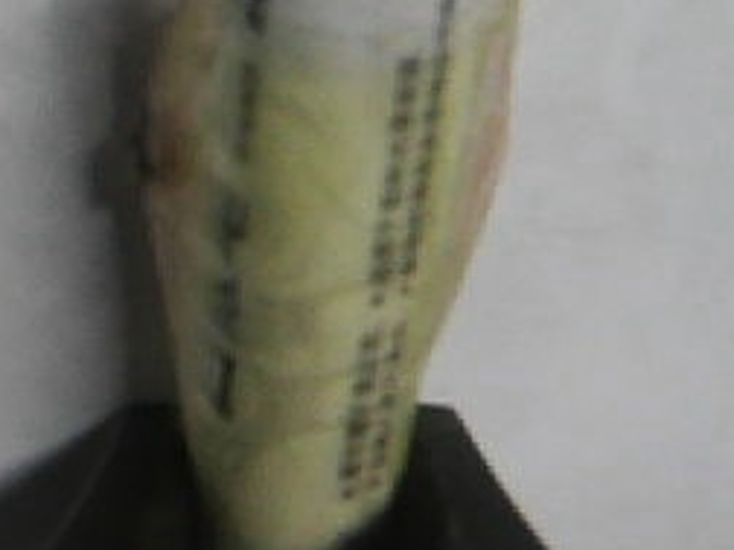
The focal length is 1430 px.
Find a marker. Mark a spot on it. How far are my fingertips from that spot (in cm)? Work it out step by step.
Where the fingertips would meet: pixel (287, 512), depth ≈ 11.6 cm
Marker: pixel (333, 68), depth ≈ 8.6 cm
Forward = object depth - fingertip depth = 8.6 - 11.6 = -3.0 cm
Right of the fingertips ≈ 0.3 cm
Down from the fingertips ≈ -3.5 cm
Distance = sqrt(forward^2 + right^2 + down^2) = sqrt((-3.0)^2 + 0.3^2 + (-3.5)^2) = 4.6 cm
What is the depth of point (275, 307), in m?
0.093
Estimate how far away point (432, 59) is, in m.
0.086
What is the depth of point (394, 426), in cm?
10.1
